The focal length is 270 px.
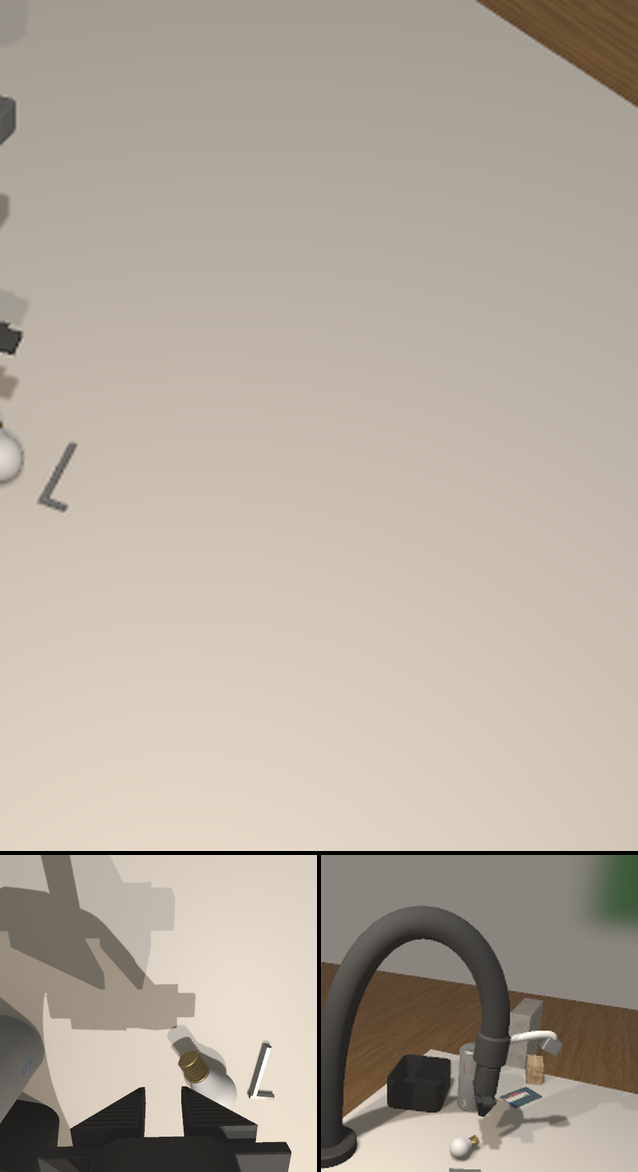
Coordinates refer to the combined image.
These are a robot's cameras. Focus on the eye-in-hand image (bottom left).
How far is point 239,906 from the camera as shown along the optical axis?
16.7 cm

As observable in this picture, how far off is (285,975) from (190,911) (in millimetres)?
77

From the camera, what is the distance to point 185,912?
16.9 cm

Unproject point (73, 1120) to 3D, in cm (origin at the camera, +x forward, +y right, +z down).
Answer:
(24.4, -7.5, 9.5)

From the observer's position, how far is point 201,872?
0.159m

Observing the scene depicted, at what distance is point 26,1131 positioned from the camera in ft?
0.687

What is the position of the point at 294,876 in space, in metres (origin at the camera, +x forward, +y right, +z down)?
(0.159, 0.079, -0.081)

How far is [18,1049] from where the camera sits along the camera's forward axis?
0.178 metres

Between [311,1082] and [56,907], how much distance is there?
0.756 ft

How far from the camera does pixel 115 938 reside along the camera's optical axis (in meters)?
0.176

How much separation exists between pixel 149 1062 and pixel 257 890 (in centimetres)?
14.1

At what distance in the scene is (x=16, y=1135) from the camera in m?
0.204

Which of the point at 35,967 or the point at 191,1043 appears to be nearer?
the point at 35,967

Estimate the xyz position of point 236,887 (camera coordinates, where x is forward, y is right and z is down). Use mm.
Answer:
(162, 46, -75)

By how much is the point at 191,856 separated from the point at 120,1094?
0.595ft

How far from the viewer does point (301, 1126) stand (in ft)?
0.796

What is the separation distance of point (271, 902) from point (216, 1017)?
0.270 feet

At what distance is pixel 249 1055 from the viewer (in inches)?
8.34

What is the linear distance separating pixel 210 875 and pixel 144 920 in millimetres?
47
